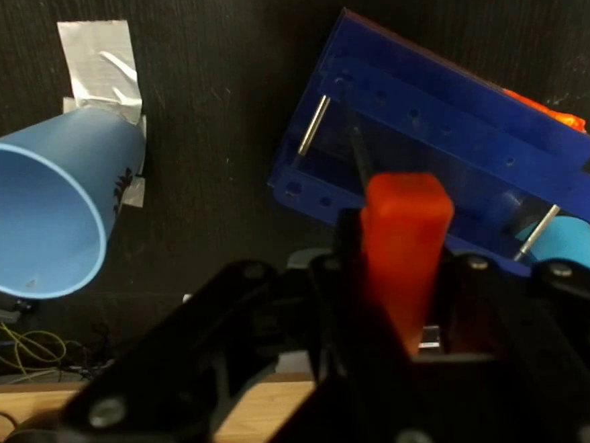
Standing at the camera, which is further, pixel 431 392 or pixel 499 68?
pixel 499 68

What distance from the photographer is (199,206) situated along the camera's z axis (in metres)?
0.432

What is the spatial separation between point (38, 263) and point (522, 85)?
35.4cm

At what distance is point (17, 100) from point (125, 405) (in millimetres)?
400

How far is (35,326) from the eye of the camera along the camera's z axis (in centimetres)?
176.9

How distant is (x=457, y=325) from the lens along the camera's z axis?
0.105 meters

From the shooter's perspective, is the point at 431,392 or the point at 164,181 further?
the point at 164,181

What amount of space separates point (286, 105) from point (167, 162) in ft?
0.368

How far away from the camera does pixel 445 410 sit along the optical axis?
0.081m

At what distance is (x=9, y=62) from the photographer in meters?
0.388

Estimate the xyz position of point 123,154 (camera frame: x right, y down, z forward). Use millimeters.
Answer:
(-116, -45, 333)

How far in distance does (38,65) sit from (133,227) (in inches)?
5.92

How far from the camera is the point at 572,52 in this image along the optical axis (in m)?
0.354

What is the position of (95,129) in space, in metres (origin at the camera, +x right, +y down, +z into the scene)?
(-0.129, -0.060, 0.320)

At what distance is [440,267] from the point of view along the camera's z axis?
129 millimetres

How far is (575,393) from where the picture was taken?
7.4cm

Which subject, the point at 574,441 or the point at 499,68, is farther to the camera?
the point at 499,68

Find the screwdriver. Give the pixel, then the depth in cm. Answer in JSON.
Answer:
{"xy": [407, 224], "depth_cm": 12.1}
